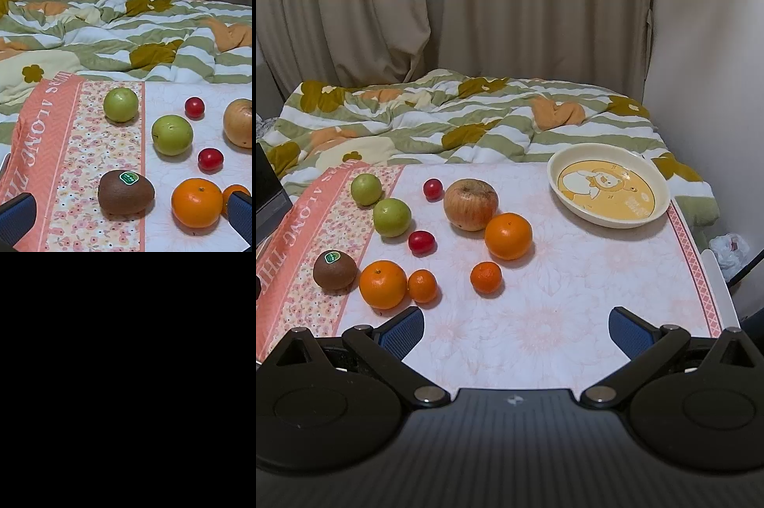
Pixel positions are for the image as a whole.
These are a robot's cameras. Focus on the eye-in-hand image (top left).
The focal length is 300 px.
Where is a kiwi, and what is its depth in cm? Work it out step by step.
Pixel: (126, 192)
Edges: (97, 194), (154, 194)
Size in the image = 154 - 97 = 57 px
Physical size: about 6.3 cm
Distance = focal length * physical size / size in the image = 300 * 6.3 / 57 = 33.2 cm
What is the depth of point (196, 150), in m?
0.41
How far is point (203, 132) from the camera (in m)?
0.43
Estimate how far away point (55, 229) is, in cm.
31.7
